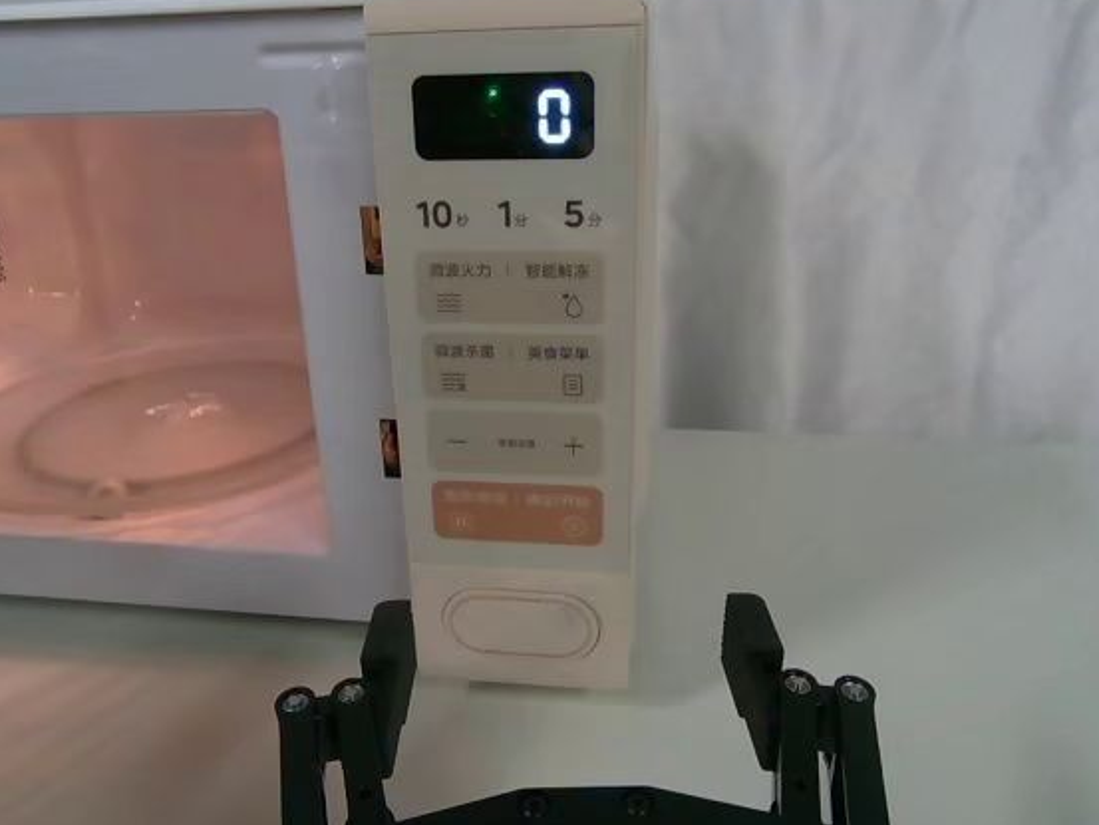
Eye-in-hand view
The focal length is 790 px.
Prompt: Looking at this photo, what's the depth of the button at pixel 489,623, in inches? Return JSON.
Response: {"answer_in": 11.2}

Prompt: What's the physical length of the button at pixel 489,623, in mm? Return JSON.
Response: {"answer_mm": 57}

